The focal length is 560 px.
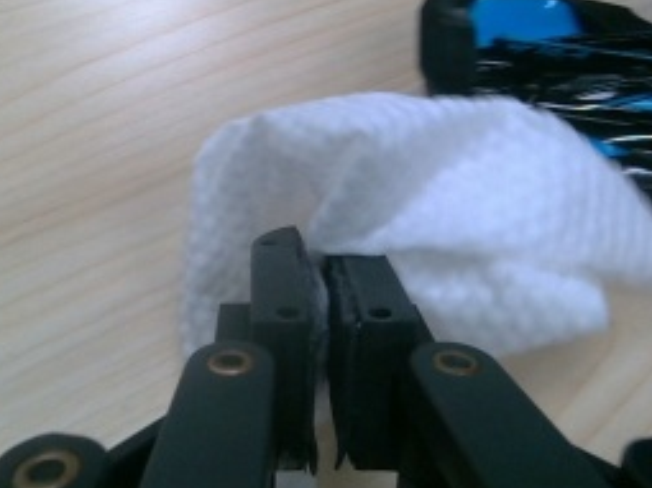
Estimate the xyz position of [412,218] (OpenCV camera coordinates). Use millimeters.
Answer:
(13, -4, 87)

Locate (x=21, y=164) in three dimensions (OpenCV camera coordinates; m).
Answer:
(-0.074, -0.019, 0.126)

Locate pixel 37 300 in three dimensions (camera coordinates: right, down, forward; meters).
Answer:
(-0.061, 0.012, 0.110)

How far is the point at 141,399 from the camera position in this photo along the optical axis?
10.4cm

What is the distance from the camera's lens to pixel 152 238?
0.400 ft

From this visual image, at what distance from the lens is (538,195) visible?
8.9cm

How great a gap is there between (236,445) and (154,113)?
0.110m

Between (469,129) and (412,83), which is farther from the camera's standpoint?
(412,83)

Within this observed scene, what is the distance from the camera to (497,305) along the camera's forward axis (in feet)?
0.290

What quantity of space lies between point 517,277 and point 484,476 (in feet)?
0.138

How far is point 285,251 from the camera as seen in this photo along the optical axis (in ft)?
0.276

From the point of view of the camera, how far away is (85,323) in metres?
0.110

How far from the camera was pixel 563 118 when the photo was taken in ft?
0.405

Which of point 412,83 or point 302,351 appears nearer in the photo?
point 302,351

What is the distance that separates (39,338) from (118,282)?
1.9cm

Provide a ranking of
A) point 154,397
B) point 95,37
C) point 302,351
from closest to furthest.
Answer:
point 302,351
point 154,397
point 95,37

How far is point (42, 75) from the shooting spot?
141mm

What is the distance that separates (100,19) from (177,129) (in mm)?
49

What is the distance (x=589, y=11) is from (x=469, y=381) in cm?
11.5

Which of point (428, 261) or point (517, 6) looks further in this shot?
point (517, 6)

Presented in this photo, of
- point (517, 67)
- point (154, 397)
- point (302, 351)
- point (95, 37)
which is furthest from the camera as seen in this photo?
point (95, 37)

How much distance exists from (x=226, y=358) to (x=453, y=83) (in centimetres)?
8.4

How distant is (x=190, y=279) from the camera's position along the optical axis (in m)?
0.100
